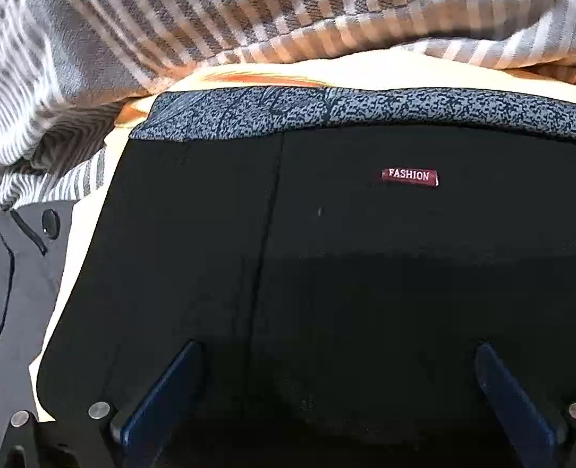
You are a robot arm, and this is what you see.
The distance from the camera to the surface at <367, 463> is 8.8 cm.
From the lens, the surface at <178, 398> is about 9.1 cm away.
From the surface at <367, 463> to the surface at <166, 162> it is 15.6 cm.
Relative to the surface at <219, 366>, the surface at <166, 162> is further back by 4.0 cm.
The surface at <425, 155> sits 11.0 cm from the camera.
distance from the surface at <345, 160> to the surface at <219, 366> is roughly 9.0 cm
